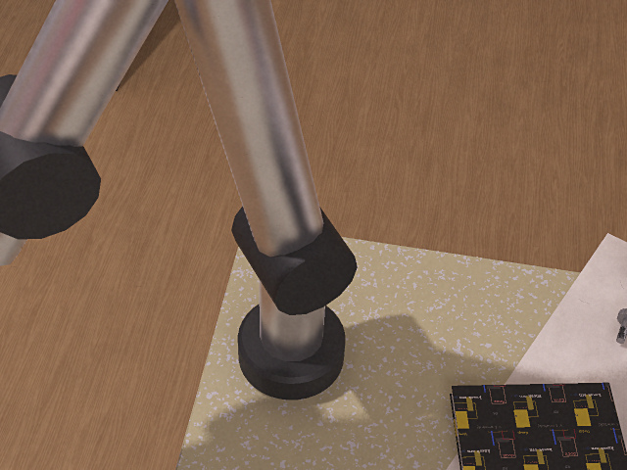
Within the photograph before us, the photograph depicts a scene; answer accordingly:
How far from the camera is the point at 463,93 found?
2234 mm

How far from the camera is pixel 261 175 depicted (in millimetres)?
788

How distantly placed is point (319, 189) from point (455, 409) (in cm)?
110.2

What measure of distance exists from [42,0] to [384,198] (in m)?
0.899

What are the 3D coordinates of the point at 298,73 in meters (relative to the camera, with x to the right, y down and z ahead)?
(-0.031, -0.326, 2.258)

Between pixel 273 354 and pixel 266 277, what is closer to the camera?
pixel 266 277

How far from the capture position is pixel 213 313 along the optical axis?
1866 mm

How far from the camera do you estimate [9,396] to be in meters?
1.752

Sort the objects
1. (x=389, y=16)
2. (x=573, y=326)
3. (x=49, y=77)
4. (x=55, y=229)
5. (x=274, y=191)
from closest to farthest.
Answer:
(x=49, y=77) < (x=55, y=229) < (x=274, y=191) < (x=573, y=326) < (x=389, y=16)

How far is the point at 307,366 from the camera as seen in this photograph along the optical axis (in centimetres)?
98.7

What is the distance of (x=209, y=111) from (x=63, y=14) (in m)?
1.539

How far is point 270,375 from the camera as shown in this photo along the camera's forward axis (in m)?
0.981

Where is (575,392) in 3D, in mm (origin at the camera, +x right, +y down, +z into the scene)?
(235, 141, 1000)

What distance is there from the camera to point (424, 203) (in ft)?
6.694

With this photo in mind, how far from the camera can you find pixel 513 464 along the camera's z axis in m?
0.952

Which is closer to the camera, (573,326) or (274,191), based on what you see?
(274,191)

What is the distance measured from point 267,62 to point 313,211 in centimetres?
17.3
